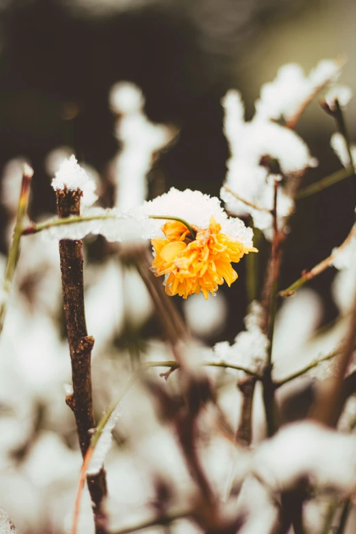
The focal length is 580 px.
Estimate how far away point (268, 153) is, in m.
0.280
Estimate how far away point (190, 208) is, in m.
0.215
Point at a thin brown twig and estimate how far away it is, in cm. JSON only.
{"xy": [270, 319], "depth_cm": 22.4}
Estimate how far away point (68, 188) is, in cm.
18.8
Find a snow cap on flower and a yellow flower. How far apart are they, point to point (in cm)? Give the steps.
Snow cap on flower: at (196, 213), depth: about 21.6 cm
Yellow flower: at (196, 259), depth: about 21.1 cm
Offset across the image: about 1.7 cm
Depth offset = 21.6 - 21.1 = 0.5 cm
Distance = sqrt(offset across the image^2 + depth offset^2) = sqrt(1.7^2 + 0.5^2) = 1.8 cm
